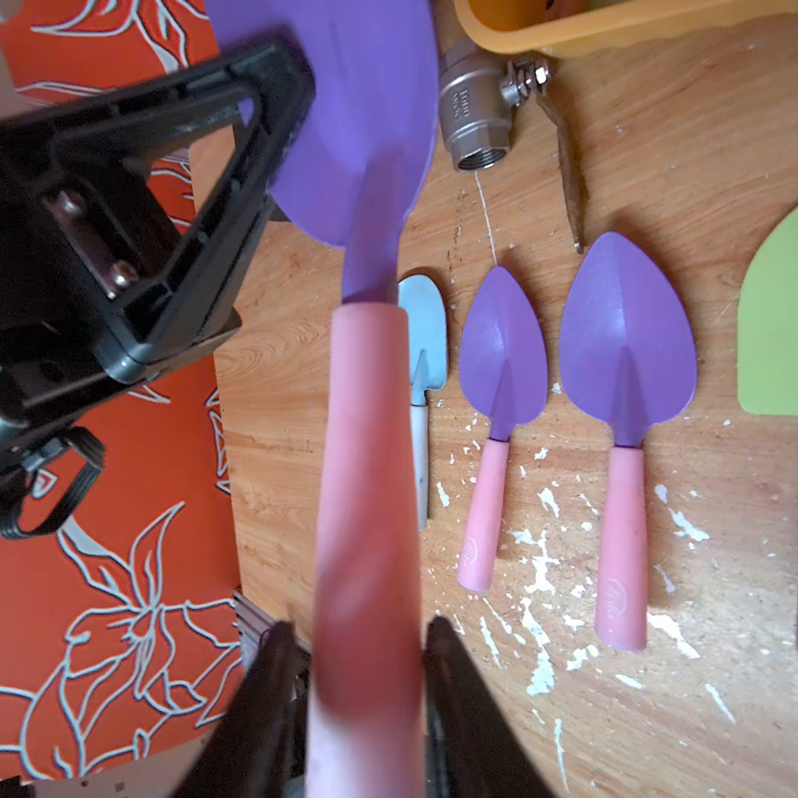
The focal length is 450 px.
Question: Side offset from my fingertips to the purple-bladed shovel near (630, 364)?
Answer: 15.2 cm right.

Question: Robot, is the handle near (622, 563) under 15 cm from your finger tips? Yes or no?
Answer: no

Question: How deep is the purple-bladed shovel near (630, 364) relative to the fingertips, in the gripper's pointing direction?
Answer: Something like 17.3 cm.

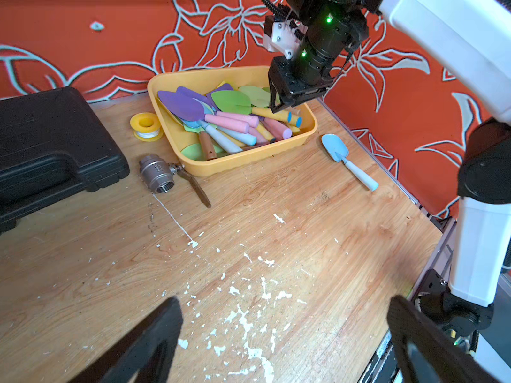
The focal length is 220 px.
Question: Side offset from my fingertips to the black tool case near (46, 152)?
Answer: 36.5 cm left.

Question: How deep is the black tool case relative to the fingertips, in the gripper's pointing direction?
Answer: Something like 25.4 cm.

